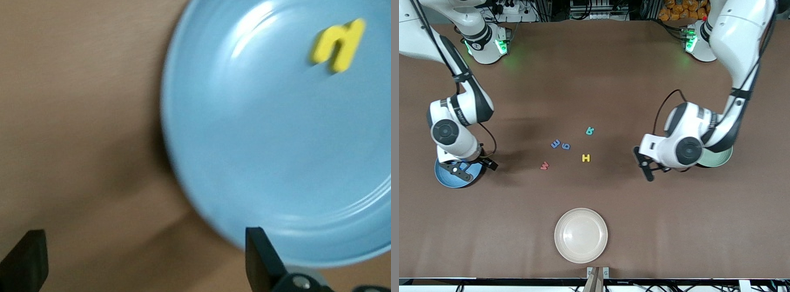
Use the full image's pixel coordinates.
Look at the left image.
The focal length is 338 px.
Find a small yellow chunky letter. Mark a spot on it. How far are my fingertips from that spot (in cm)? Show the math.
Where the fingertips would meet: at (147, 233), depth ~ 16.4 cm
Small yellow chunky letter: at (339, 44), depth ~ 20.2 cm
Forward = object depth - fingertip depth = 20.2 - 16.4 = 3.8 cm
Right of the fingertips ~ 11.4 cm
Down from the fingertips ~ -10.0 cm
Straight-line distance = sqrt(forward**2 + right**2 + down**2) = sqrt(3.8**2 + 11.4**2 + (-10.0)**2) = 15.6 cm
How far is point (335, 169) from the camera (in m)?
0.213
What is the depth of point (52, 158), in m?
0.193
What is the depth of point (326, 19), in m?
0.206
